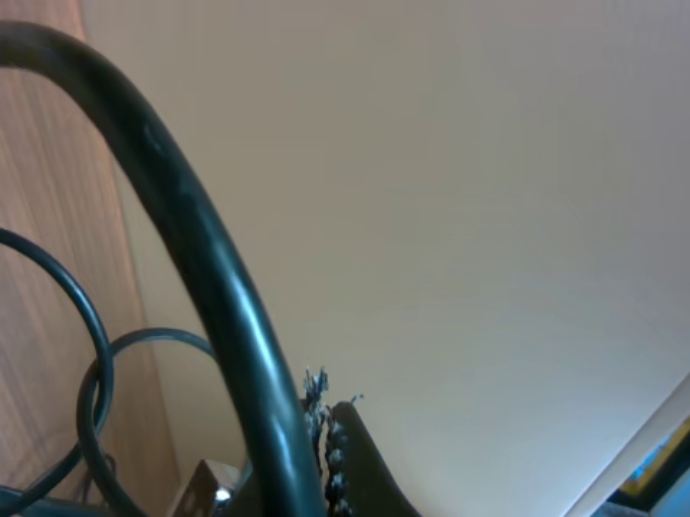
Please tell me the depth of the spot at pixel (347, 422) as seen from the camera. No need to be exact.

Its depth is about 8 cm.

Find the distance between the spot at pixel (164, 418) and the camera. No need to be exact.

87 cm or so.

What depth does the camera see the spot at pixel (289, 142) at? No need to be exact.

Maybe 51 cm.

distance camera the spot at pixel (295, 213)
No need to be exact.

It's about 56 cm away.

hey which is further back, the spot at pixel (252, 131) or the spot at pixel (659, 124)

The spot at pixel (252, 131) is further.

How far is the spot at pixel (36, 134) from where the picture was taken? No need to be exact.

46 cm or so.

